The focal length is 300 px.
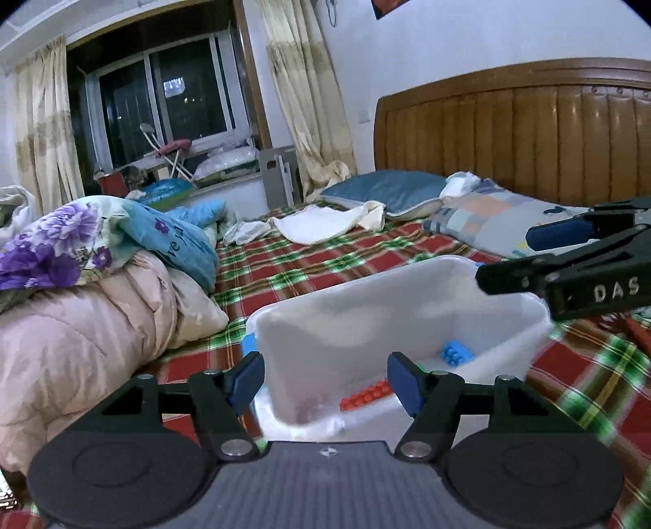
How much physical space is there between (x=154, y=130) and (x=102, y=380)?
2.399m

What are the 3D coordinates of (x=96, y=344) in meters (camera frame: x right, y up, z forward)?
(-0.347, -0.084, 0.359)

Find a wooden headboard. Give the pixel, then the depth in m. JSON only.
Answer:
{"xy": [529, 134], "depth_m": 0.710}

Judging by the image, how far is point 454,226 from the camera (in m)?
0.734

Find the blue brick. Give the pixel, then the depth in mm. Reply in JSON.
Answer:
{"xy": [456, 353], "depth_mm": 356}

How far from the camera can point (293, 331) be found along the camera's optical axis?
323 millimetres

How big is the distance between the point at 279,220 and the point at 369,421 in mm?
1069

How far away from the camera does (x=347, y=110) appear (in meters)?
1.835

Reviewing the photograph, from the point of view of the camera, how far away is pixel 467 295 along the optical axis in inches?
13.22

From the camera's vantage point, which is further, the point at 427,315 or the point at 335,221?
the point at 335,221

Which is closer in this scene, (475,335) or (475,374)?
(475,374)

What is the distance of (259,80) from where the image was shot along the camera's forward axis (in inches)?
66.20

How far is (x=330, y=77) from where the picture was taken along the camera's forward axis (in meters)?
1.756

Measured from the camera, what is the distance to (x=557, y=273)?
0.099 metres

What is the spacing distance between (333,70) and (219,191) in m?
1.195

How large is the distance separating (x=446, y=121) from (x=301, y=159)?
3.441ft

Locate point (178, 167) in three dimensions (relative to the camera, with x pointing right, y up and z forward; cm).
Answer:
(-114.6, 94.8, 203.3)

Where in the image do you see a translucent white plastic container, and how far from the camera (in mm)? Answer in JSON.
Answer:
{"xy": [390, 301], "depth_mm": 345}

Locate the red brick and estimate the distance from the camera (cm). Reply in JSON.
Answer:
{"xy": [366, 394], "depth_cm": 32.7}

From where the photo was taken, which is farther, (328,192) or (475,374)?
(328,192)

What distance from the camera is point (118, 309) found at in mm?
419
